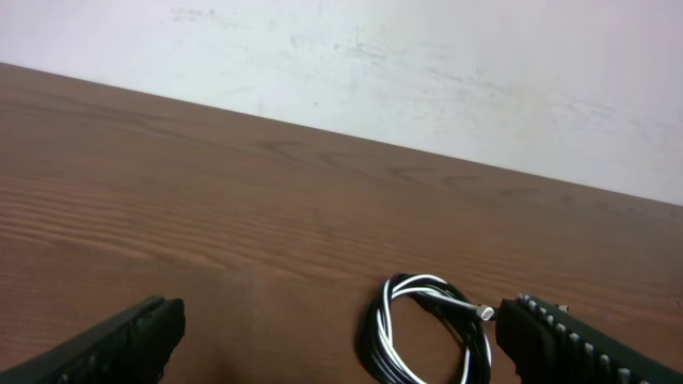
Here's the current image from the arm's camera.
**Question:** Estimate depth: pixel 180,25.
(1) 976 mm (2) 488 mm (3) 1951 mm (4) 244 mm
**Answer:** 2

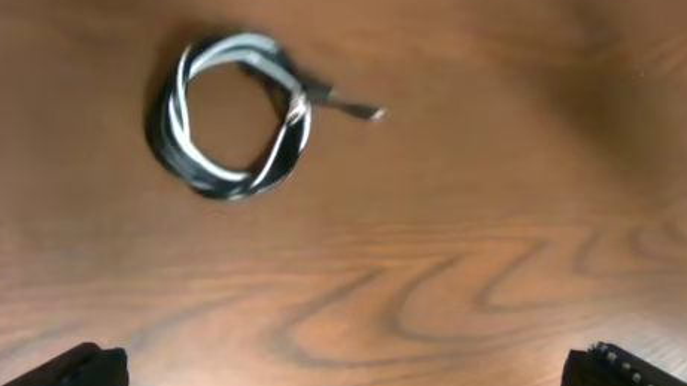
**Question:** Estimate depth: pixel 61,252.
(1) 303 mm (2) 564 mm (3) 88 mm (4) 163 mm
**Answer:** 1

